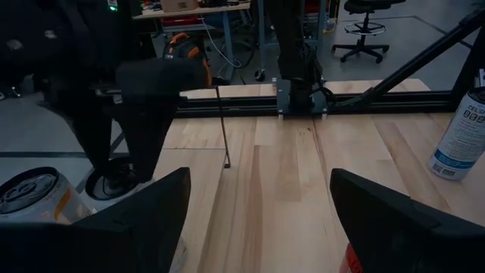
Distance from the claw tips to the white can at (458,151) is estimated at forty-three centimetres.
